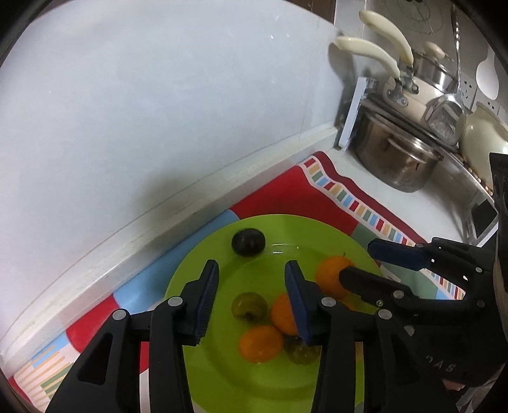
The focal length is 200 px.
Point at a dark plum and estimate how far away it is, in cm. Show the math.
Position in the image: (249, 242)
Opposite edges: (231, 242), (265, 242)
Size in pixels = 265 − 231 = 34 px
Actual size ≈ 3.3 cm
Distance from the camera = focal length × actual size / size in pixels = 200 × 3.3 / 34 = 19.4 cm
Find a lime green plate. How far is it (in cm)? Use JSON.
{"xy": [304, 224], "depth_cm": 21.0}
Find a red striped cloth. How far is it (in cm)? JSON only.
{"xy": [320, 194], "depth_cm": 26.4}
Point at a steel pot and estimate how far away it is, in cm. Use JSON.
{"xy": [397, 162], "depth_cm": 26.4}
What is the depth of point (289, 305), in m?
0.136
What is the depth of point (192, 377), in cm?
10.9
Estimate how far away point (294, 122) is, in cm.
24.3
